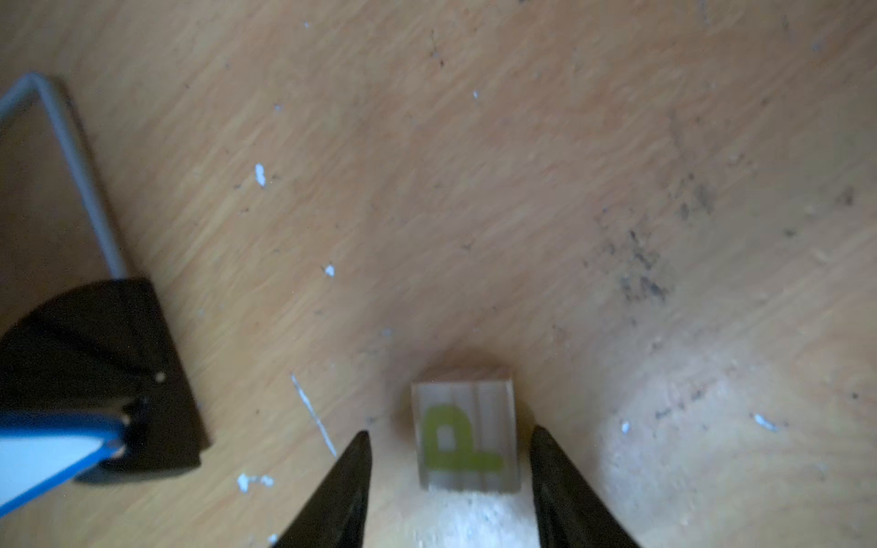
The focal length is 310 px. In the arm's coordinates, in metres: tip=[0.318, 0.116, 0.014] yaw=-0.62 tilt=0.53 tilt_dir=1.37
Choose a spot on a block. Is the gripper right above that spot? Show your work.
Block: at (461, 398)
Going straight down, the gripper lands at: (439, 448)
Offset right in the image ≈ 0.007 m
Offset up in the image ≈ 0.016 m
Image right, in the arm's axes = (cos(yaw), sin(yaw)) = (cos(-0.62), sin(-0.62)) = (0.814, -0.581)
Image up, in the arm's axes = (-sin(yaw), cos(yaw)) = (0.581, 0.814)
Move = offset right · image right + offset up · image up = 0.007 · (0.814, -0.581) + 0.016 · (0.581, 0.814) = (0.015, 0.009) m
Target = tip + move = (0.318, 0.116) + (0.015, 0.009) = (0.333, 0.125) m
Distance to move = √(0.015² + 0.009²) = 0.017 m
Lined up (within 0.02 m)? 0.017 < 0.02, so yes
